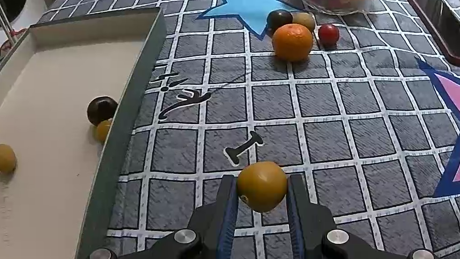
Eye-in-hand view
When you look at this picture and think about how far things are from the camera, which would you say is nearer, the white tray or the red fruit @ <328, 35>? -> the white tray
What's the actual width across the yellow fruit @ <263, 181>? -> 2.1 cm
